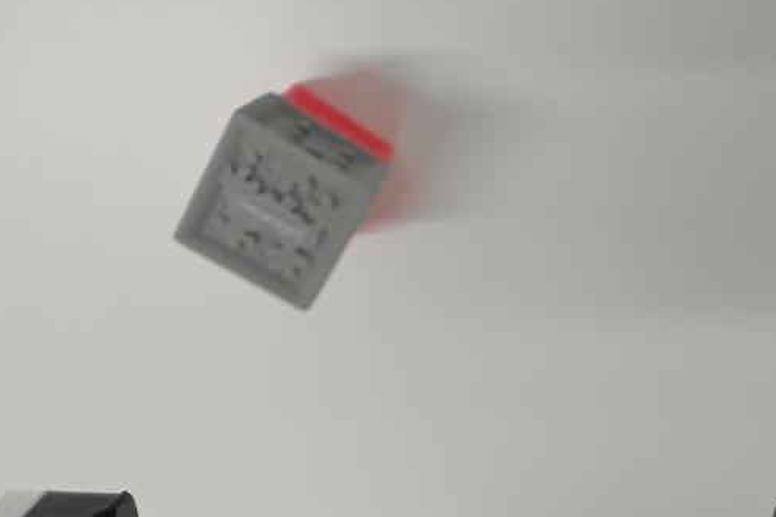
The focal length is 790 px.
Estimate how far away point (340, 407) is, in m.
0.43
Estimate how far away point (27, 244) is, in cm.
40.2
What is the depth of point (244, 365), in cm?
42.7
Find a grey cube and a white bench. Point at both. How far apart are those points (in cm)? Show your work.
Grey cube: at (281, 200), depth ≈ 28.7 cm
White bench: at (662, 242), depth ≈ 39.8 cm
Gap across the image ≈ 16.4 cm
Depth gap = 39.8 - 28.7 = 11.1 cm
Distance = √(gap across the image² + depth gap²) = √(16.4² + 11.1²) = 19.8 cm
